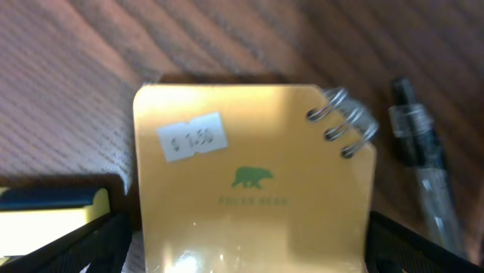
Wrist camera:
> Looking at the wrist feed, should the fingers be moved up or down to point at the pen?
up
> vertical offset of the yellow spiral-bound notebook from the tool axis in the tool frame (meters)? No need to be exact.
0.02 m up
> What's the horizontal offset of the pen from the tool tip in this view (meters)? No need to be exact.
0.06 m right
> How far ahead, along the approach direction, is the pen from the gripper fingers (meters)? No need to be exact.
about 0.01 m
